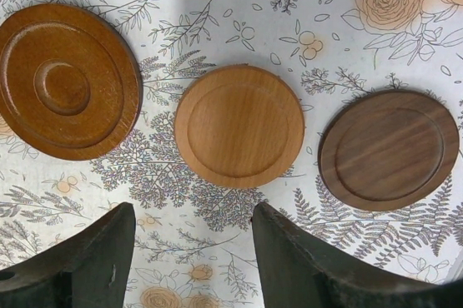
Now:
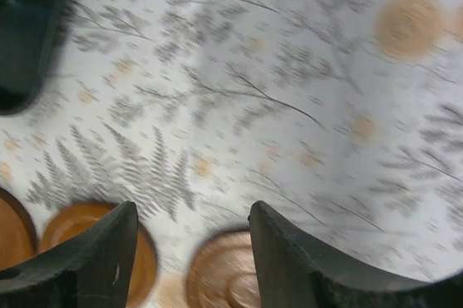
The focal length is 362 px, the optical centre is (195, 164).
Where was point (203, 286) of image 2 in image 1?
[12, 84]
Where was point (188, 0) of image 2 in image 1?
out of view
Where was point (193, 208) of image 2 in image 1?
out of view
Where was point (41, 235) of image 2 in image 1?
out of view
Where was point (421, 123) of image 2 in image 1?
out of view
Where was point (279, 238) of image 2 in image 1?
on the gripper
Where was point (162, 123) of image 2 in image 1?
out of view
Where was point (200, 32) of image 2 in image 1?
out of view
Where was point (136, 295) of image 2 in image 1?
out of view
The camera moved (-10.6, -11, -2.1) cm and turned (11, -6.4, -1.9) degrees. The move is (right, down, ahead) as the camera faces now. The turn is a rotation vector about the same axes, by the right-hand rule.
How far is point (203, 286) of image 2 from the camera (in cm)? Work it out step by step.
Match in image 1: (12, 84)
Lens distortion: small
With the camera's turn undone = (12, 84) rotated by (-11, 6.4, 1.9) degrees = (65, 152)
Disparity in x = 65 - 203 = -138 px
Pixels from centre = 65 - 195 = -130 px
Depth = (focal length · move right - pixels from centre · move ahead) / disparity = (362 · (-10.6) - (-130) · (-2.1)) / (-138) = (-3837.2 - 273) / (-138) = -4110.2 / (-138) = 29.8 cm
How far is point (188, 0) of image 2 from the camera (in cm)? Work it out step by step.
Match in image 1: out of view, so can't triangulate
Depth ≈ 25.0 cm
